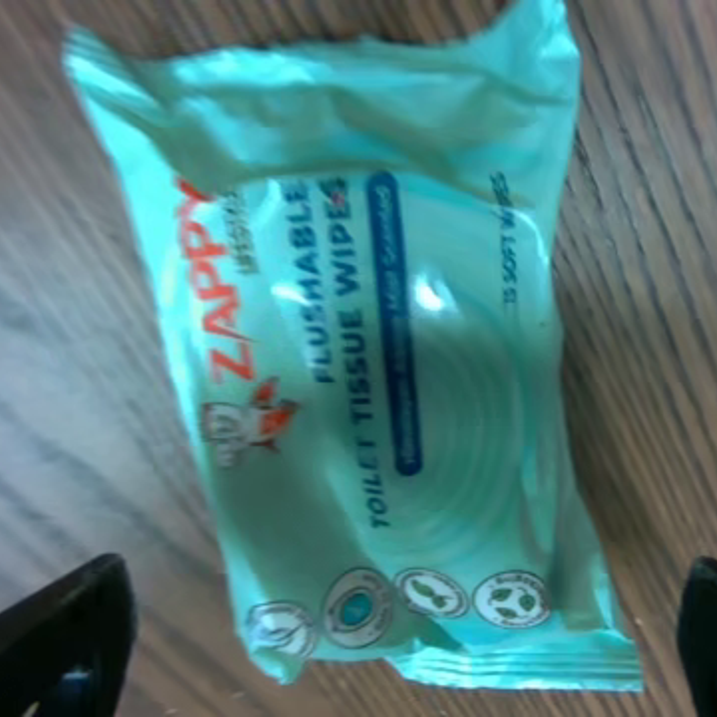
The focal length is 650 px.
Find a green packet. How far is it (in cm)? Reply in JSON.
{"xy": [339, 170], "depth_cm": 9.6}
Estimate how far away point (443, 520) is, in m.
0.113
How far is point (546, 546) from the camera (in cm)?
11.7
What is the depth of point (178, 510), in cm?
14.8
